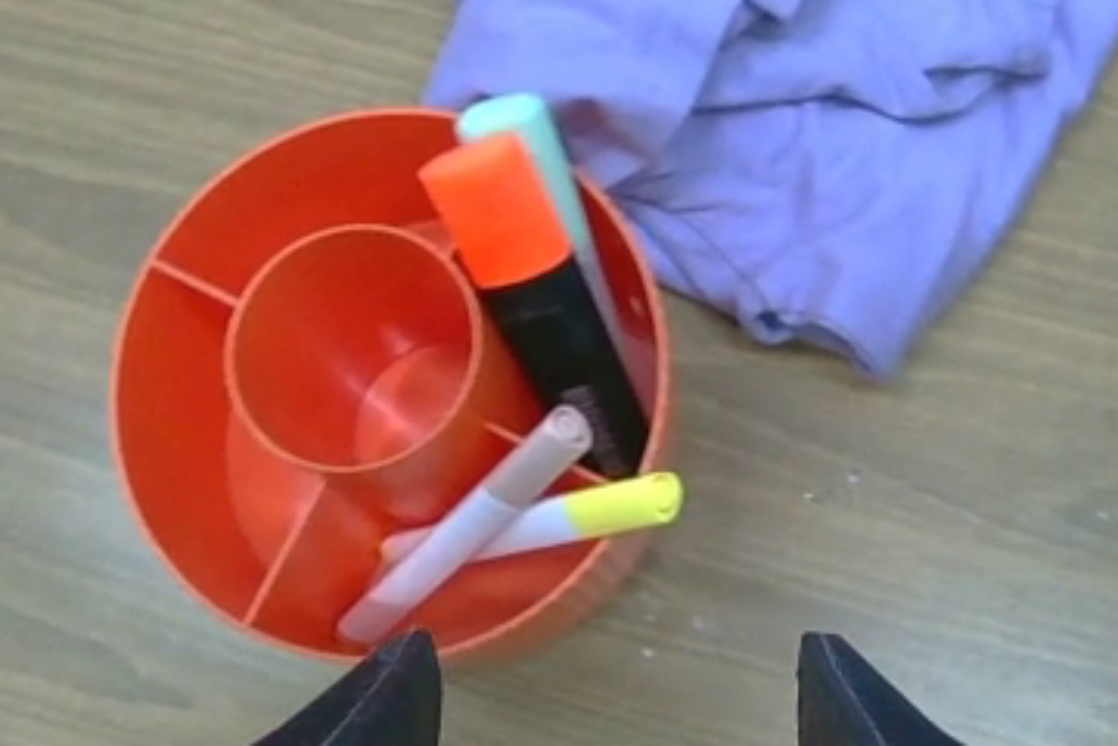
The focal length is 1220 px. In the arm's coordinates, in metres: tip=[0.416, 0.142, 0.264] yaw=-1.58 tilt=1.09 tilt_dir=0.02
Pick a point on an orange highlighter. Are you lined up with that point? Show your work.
Orange highlighter: pixel (486, 188)
Spot straight below the gripper: (704, 730)
Offset right in the image: about -0.044 m
Offset up in the image: about 0.125 m
Image right, in the arm's axes = (cos(yaw), sin(yaw)) = (cos(-1.58), sin(-1.58)) = (-0.009, -1.000)
Image up, in the arm's axes = (-sin(yaw), cos(yaw)) = (1.000, -0.009)
Move = offset right * image right + offset up * image up = -0.044 * (-0.009, -1.000) + 0.125 * (1.000, -0.009) = (0.125, 0.043) m
New position = tip + move = (0.416, 0.142) + (0.125, 0.043) = (0.541, 0.185) m
Distance to move = sqrt(0.125^2 + 0.043^2) = 0.132 m
Lined up (within 0.02 m)? 0.132 >= 0.02, so no
